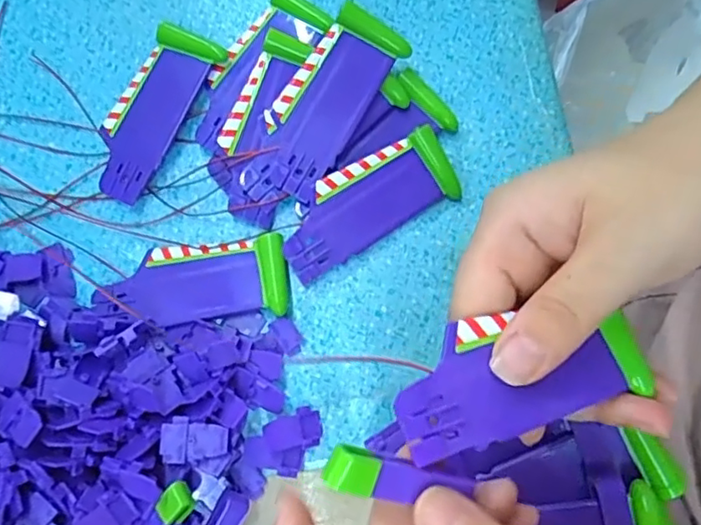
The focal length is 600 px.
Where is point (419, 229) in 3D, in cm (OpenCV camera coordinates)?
(3.3, -1.6, 29.0)

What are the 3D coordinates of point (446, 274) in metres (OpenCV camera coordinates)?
(0.045, 0.006, 0.286)

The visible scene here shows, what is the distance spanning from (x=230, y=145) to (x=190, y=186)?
1.15 inches

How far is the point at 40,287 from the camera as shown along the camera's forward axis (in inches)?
10.93

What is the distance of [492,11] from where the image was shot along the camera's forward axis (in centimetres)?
30.7

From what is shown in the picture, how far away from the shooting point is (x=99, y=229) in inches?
11.28

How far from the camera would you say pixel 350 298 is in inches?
11.23

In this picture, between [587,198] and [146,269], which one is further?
[146,269]

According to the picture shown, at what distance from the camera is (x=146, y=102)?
0.292m

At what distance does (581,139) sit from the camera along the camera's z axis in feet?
2.427

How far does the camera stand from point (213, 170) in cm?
28.8

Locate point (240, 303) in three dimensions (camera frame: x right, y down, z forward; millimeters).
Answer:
(-50, 19, 272)

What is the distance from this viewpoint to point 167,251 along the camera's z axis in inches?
11.11

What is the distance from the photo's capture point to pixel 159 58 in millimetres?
293

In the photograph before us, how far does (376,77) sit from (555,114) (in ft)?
0.301

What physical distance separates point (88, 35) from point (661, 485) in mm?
329

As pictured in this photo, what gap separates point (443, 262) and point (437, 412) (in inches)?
4.52

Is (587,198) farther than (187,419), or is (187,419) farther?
(187,419)

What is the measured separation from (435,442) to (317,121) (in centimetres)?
16.1

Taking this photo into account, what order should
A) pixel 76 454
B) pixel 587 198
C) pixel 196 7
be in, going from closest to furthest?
pixel 587 198 → pixel 76 454 → pixel 196 7

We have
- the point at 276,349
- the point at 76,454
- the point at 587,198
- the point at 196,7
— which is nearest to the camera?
the point at 587,198

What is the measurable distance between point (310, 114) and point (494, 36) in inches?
4.19

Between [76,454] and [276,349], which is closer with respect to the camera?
[76,454]
